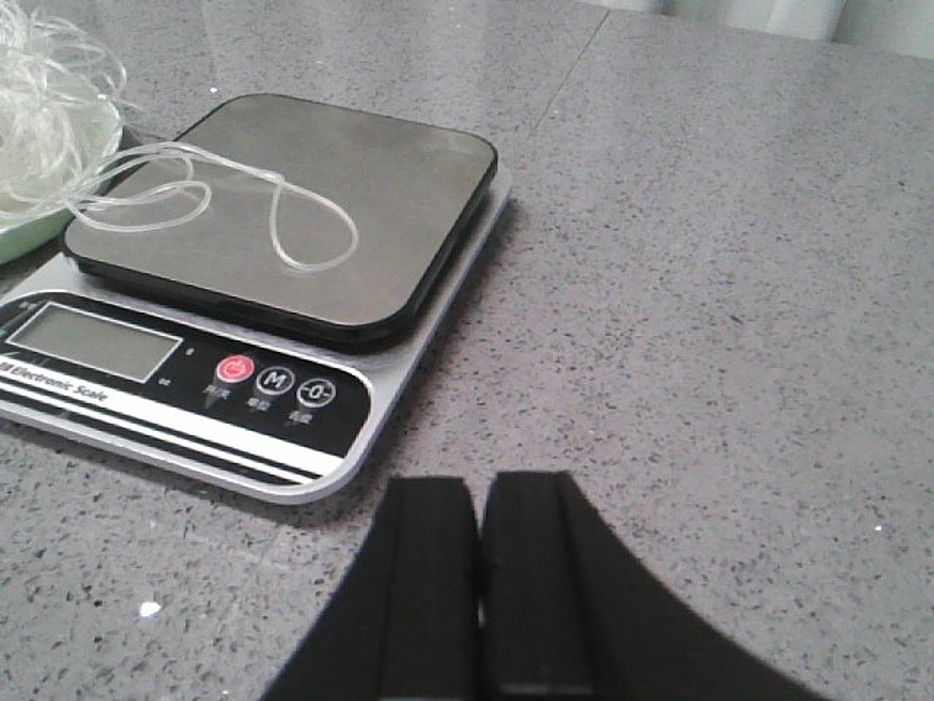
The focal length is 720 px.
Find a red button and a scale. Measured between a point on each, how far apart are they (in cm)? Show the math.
Red button: at (231, 373), depth ≈ 23.7 cm
Scale: at (264, 292), depth ≈ 24.7 cm
Difference across the image ≈ 2.8 cm
Depth difference = 24.7 − 23.7 = 1.0 cm
Total distance = √(difference across the image² + depth difference²) = √(2.8² + 1.0²) = 3.0 cm
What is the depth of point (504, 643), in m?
0.075
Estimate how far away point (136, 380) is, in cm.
23.4
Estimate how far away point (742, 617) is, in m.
0.206
